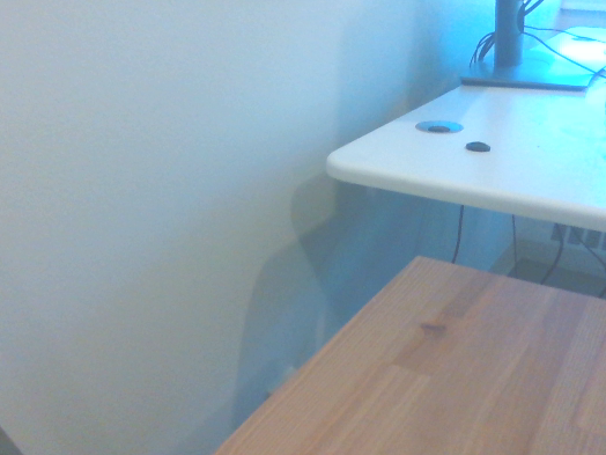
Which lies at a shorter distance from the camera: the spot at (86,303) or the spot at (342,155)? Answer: The spot at (86,303)
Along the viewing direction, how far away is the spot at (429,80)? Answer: 130.4 cm
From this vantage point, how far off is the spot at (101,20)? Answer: 63.6 cm
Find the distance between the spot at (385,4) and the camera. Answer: 109.2 cm
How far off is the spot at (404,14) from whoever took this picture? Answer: 115.5 cm
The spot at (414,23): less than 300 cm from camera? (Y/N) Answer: Y
